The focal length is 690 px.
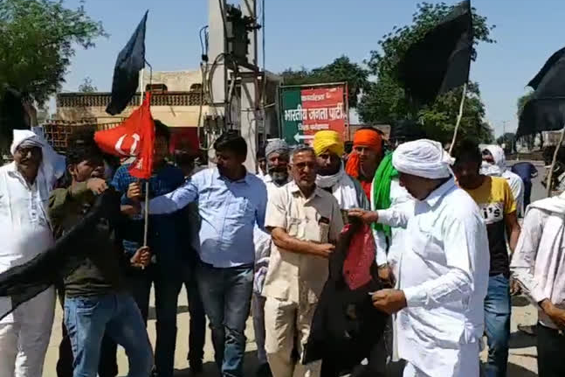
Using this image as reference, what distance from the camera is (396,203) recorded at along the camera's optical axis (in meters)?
4.65

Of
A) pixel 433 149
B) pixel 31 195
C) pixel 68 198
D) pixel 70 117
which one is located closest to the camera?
pixel 433 149

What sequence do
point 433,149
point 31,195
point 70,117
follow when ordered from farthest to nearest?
point 70,117, point 31,195, point 433,149

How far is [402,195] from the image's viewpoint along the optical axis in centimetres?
466

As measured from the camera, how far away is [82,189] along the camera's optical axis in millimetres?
3871

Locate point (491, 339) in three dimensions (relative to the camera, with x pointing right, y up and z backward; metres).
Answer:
(1.35, -0.97, -4.42)

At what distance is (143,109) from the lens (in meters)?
4.43

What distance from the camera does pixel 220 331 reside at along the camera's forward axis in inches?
193

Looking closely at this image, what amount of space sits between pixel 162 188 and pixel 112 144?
2.07 feet

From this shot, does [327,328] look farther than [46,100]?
No

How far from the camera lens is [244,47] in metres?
11.1

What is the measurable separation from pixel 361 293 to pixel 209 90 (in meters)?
6.90

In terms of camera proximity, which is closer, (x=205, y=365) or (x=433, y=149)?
(x=433, y=149)

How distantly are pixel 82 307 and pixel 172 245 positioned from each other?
117 centimetres

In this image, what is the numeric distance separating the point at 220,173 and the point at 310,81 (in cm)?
5929

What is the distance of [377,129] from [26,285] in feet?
11.0

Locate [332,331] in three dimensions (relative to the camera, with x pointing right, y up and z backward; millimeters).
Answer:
(304, -875, -4200)

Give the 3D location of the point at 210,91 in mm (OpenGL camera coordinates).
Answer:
(-1095, 1484, -10478)

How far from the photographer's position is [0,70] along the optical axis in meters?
38.6

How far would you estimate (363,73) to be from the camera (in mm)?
64694

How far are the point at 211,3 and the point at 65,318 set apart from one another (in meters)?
7.44

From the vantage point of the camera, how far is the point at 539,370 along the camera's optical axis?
12.5ft

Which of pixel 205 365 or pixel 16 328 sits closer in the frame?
pixel 16 328
